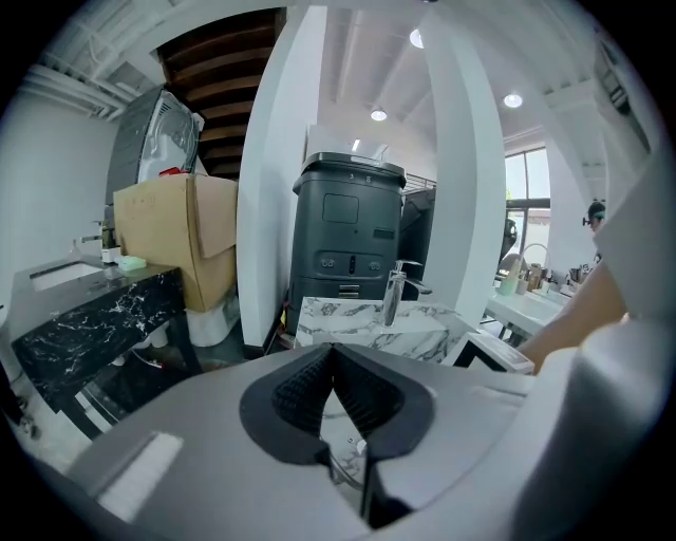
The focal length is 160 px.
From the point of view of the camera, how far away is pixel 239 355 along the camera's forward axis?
2.460ft

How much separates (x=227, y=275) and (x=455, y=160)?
3.488ft

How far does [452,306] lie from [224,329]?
120.7 cm

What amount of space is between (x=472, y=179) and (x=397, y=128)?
586.6 centimetres

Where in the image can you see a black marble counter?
(85, 316)

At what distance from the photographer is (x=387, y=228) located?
74.5cm

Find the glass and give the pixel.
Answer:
(344, 449)

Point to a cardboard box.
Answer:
(175, 238)

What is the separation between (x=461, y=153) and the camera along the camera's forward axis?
1.467ft

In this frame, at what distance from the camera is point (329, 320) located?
0.405 m

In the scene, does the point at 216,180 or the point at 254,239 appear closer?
the point at 216,180

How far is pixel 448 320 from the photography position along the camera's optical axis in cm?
39.6

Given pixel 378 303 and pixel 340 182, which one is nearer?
pixel 378 303

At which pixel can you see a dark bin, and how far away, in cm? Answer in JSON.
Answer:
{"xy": [346, 228], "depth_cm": 71.0}

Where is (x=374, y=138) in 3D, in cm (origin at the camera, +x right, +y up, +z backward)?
(126.6, 414.9, -419.8)

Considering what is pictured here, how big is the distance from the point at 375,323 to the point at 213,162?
9.179 feet

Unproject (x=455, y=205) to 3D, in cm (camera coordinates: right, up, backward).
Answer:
(47.7, 24.8, -51.7)

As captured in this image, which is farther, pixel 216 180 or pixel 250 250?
pixel 250 250

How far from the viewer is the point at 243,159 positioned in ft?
1.708

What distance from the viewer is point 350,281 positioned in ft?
2.506

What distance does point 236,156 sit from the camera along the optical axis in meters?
1.661
